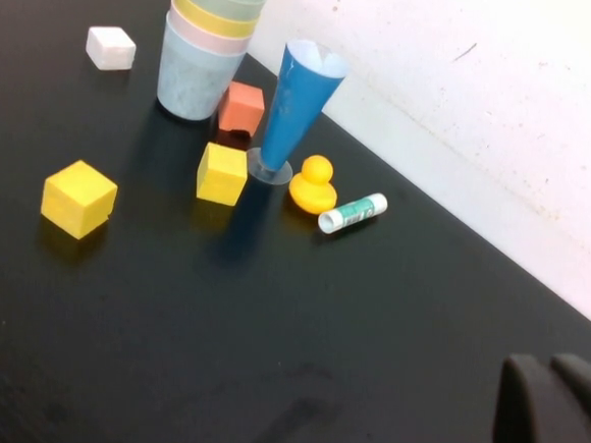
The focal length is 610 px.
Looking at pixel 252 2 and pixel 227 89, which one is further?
pixel 227 89

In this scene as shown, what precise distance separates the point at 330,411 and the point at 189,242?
176 mm

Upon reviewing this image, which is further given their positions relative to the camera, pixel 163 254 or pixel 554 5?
pixel 554 5

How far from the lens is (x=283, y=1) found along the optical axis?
73.4 cm

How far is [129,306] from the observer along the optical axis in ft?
1.445

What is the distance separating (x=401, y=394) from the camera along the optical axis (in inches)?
19.27

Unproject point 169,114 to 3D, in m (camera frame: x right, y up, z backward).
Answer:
(-0.125, 0.106, -0.614)

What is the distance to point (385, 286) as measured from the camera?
0.572 meters

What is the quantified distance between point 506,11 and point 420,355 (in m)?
0.346

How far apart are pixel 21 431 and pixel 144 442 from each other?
7.0cm

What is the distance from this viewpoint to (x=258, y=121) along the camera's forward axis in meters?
0.641

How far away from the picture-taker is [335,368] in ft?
1.573

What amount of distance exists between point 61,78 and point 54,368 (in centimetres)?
30.6

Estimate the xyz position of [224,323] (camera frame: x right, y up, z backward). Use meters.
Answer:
(-0.054, -0.077, -0.465)

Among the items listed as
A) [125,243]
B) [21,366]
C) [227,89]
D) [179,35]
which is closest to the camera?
[21,366]

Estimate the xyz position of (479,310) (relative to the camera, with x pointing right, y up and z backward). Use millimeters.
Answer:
(181, -87, -607)

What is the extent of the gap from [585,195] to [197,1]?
42.7cm

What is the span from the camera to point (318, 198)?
1.966 feet

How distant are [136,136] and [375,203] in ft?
0.806

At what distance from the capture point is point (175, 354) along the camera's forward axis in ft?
1.407

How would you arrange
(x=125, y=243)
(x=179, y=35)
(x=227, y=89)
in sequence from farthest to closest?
1. (x=227, y=89)
2. (x=179, y=35)
3. (x=125, y=243)

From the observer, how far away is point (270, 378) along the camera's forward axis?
44.8cm

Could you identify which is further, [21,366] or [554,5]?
[554,5]
